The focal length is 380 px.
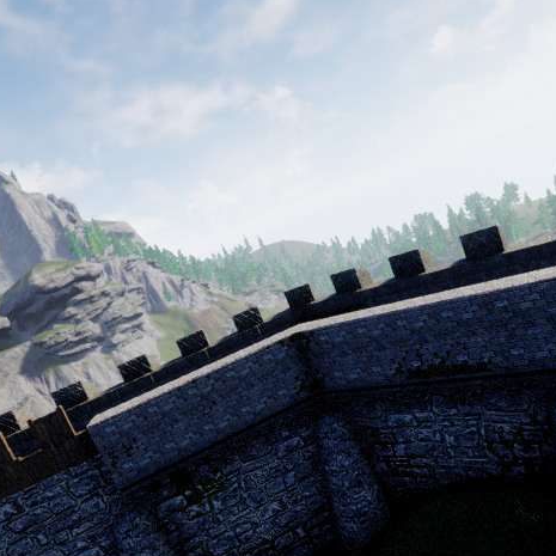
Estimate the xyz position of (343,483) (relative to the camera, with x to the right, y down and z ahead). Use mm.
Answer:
(2552, 7929, 14514)

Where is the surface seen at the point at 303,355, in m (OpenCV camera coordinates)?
(1.01, 3.07, 14.91)

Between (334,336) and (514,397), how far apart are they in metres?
5.99

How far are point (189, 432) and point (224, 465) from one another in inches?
79.8

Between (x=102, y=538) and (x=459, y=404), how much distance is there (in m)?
13.9

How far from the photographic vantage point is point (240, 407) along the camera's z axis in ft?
47.9

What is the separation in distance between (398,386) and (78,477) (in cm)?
1208

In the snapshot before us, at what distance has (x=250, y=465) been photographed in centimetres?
1523

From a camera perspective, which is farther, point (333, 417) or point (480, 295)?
point (333, 417)

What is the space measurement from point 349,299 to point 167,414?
9.08m

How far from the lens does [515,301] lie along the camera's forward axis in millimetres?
10343

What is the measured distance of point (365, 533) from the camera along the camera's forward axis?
14131 mm

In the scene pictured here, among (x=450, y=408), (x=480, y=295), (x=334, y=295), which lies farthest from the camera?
(x=334, y=295)

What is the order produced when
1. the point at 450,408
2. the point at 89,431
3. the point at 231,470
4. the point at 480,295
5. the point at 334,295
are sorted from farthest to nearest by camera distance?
1. the point at 334,295
2. the point at 231,470
3. the point at 89,431
4. the point at 450,408
5. the point at 480,295

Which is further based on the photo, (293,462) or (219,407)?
(293,462)

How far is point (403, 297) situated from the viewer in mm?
16220

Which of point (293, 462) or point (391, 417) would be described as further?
point (293, 462)

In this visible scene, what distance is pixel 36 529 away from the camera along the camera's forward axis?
46.1 feet

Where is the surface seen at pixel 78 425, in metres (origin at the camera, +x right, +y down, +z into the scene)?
(-8.91, 6.62, 17.47)

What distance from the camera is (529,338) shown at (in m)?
10.4

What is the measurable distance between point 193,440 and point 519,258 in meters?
13.7

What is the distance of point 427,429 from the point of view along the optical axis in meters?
13.5

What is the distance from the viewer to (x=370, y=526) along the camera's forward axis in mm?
14165
